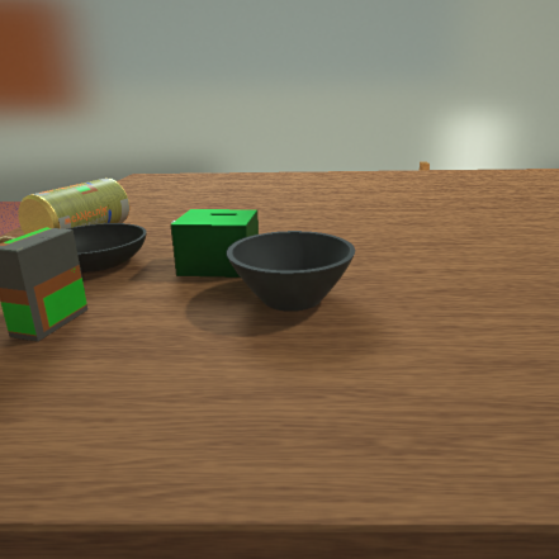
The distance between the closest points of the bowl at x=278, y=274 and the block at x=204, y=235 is 0.010 m.
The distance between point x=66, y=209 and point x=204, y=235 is 0.207 m.
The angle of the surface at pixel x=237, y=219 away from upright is 89 degrees.
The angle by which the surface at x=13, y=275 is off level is 90 degrees.
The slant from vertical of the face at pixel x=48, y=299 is 0 degrees.
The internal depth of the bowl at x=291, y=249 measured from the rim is 0.040 m.
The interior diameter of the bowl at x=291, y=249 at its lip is 0.101 m.
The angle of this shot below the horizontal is 23 degrees.
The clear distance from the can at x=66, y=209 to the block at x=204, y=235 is 0.153 m.
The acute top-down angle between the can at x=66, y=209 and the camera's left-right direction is 65 degrees.
